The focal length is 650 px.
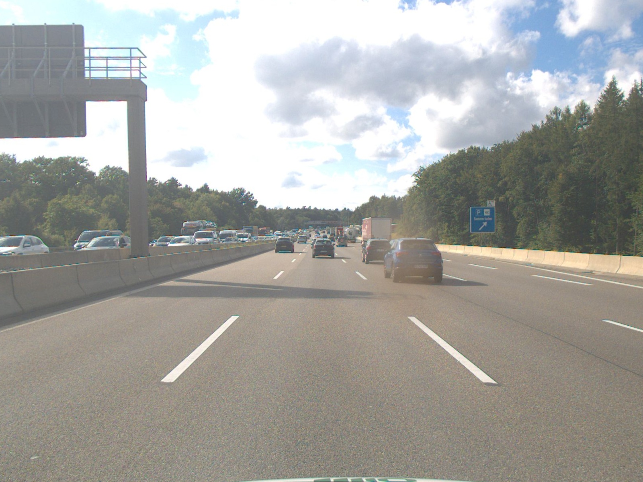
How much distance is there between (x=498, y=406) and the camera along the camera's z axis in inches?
238

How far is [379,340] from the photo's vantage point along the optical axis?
32.3 ft

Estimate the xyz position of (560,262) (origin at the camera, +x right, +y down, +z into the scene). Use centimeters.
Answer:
(1324, 117, 3587)

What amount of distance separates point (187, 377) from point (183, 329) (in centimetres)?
415

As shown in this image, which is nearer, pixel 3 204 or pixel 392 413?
pixel 392 413

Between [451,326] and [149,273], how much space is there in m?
14.5

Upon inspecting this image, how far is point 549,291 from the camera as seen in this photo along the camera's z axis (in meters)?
18.9

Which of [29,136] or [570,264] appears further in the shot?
[570,264]

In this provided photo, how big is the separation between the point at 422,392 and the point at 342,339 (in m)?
3.52

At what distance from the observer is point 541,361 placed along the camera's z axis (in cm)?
819

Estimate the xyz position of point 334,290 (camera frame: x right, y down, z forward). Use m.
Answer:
(0.38, 1.41, 19.50)

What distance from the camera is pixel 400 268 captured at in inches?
860

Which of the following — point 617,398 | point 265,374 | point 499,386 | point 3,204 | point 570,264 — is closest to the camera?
point 617,398

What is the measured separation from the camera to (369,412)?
5.75 m

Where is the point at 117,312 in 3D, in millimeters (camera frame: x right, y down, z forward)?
(-4302, 1430, 13736)

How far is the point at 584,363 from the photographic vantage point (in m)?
8.06

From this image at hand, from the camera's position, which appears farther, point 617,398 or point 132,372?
point 132,372

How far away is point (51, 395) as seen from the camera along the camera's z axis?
6375 millimetres

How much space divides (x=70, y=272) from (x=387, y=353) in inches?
398

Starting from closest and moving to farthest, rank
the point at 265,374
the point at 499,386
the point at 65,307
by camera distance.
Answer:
the point at 499,386
the point at 265,374
the point at 65,307

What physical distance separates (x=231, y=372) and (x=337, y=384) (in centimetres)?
136

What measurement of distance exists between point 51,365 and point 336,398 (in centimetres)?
382

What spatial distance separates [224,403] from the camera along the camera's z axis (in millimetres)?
6164
